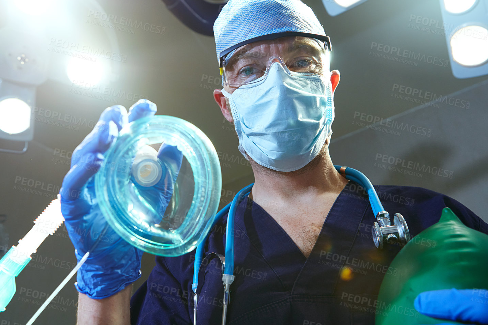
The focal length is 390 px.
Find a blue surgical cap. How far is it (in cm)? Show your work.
Location: (262, 18)
Opposite edges: (214, 25), (313, 12)
Size in pixels = √((313 − 214)² + (25 − 12)²) = 100 px
True size ≈ 16.1 cm
Depth = focal length × true size / size in pixels = 390 × 16.1 / 100 = 62.8 cm
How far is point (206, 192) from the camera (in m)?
0.399
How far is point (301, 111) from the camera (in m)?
0.566
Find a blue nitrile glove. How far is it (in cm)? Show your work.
Location: (88, 215)
Opposite edges: (95, 298), (118, 105)
Size in pixels = √((118 − 95)² + (298 − 105)²) = 194 px
True size ≈ 21.9 cm
Depth = focal length × true size / size in pixels = 390 × 21.9 / 194 = 44.0 cm
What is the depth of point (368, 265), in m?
0.516
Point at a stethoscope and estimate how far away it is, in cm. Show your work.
Location: (228, 266)
Opposite edges: (194, 277), (396, 213)
Size in pixels = √((396 − 194)² + (277 − 213)²) = 212 px
True size ≈ 27.6 cm
Depth = focal length × true size / size in pixels = 390 × 27.6 / 212 = 50.8 cm
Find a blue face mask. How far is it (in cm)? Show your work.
Location: (283, 118)
Opposite edges: (238, 138), (331, 96)
Size in pixels = √((331 − 238)² + (138 − 96)²) = 102 px
True size ≈ 15.1 cm
Depth = focal length × true size / size in pixels = 390 × 15.1 / 102 = 57.7 cm
